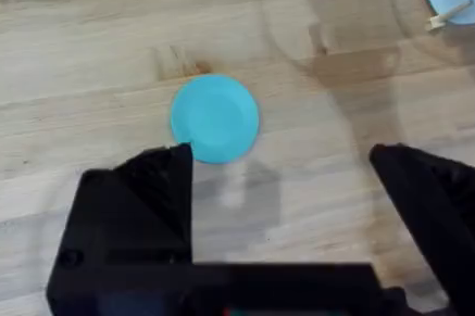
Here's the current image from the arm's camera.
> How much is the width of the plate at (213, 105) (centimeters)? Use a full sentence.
In reality, the plate at (213, 105) is 11.3 centimeters wide.
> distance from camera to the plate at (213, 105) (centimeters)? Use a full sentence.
In camera coordinates, the plate at (213, 105) has a depth of 51.4 centimeters.
